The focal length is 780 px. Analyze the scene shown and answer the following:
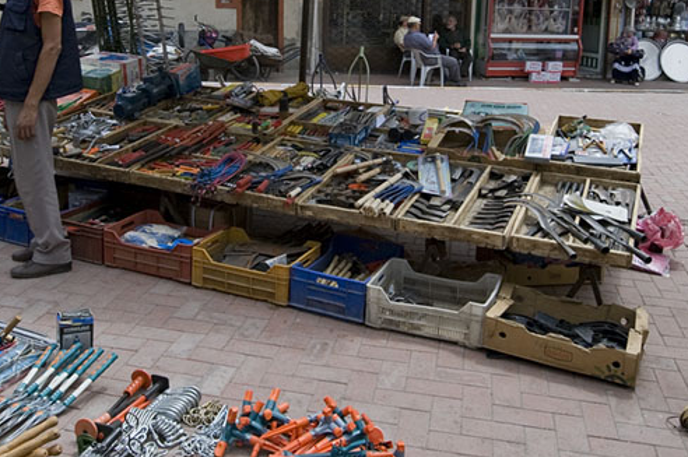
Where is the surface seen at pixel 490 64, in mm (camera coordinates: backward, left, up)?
(-17577, -3374, 3819)

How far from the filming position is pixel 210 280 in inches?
192

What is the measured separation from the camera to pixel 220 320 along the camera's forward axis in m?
4.53

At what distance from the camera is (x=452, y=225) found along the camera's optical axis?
4.46 meters

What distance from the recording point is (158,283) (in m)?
4.98

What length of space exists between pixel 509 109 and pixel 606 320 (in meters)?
2.34

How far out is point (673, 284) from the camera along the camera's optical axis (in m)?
5.48

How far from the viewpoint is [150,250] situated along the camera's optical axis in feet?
16.4

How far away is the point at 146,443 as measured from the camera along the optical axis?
3311mm

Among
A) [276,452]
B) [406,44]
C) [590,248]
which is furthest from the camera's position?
[406,44]

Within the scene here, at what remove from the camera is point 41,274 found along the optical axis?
4973 millimetres

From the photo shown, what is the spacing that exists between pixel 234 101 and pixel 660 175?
5.02 metres

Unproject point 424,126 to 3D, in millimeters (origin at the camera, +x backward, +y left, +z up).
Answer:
(-5988, -624, 813)

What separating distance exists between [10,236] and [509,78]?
46.1 feet

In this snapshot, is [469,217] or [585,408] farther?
[469,217]

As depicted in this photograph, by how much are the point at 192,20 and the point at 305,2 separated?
10347 mm

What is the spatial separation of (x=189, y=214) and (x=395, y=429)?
259 centimetres

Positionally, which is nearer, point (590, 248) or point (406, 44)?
point (590, 248)

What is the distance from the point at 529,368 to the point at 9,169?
4311 mm

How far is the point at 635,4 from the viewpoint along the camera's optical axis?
17.5 meters

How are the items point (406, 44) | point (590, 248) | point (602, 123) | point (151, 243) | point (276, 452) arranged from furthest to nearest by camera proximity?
point (406, 44)
point (602, 123)
point (151, 243)
point (590, 248)
point (276, 452)

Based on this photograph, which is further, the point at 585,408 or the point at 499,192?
the point at 499,192

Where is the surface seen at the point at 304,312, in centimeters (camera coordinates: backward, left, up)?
(-466, 23, -46)
